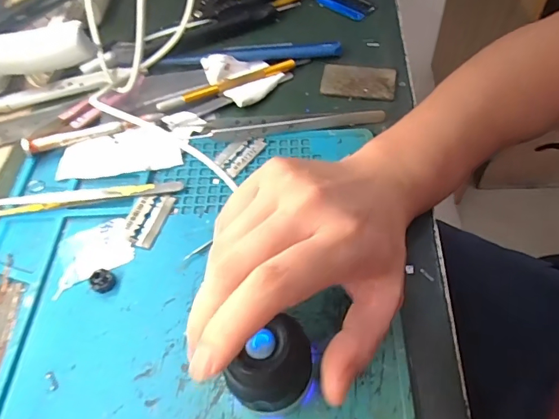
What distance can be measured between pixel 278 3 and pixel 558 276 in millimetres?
438

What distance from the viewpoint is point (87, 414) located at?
24.8cm

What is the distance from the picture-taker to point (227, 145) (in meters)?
0.337

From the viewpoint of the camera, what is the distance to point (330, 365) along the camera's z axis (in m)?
0.197

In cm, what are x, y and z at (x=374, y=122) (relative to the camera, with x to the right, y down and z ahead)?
(7.4, -6.8, 33.5)

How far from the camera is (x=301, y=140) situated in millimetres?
334

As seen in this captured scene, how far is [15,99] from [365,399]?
338 millimetres

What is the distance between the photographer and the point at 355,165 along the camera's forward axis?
25.8 centimetres

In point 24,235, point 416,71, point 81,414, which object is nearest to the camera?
point 81,414

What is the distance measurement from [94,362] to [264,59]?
0.850 feet

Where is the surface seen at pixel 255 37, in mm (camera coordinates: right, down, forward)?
(-20, -159, 410)

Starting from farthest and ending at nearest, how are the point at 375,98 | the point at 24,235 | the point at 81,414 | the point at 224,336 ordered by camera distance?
the point at 375,98 → the point at 24,235 → the point at 81,414 → the point at 224,336

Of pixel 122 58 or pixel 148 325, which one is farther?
pixel 122 58

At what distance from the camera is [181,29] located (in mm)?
399

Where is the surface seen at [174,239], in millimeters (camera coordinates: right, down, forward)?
(-64, 18, 297)

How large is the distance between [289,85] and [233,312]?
0.785 feet

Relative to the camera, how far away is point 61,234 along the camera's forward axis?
1.000 ft

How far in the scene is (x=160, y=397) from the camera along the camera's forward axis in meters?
0.247

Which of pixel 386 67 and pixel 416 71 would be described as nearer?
pixel 386 67

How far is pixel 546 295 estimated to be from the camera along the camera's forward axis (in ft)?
1.611

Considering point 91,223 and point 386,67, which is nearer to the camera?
point 91,223

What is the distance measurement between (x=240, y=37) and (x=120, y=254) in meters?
0.224

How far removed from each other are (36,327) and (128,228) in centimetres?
7.2
